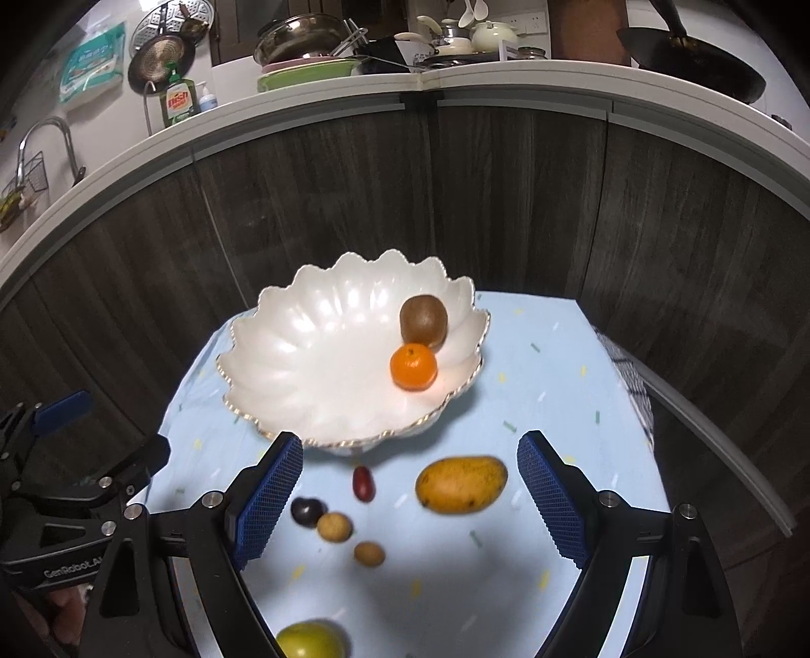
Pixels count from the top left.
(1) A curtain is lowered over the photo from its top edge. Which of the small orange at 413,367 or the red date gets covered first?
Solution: The small orange
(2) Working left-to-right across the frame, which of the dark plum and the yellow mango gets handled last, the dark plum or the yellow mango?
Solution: The yellow mango
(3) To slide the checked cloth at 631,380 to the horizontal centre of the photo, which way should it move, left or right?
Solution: Left
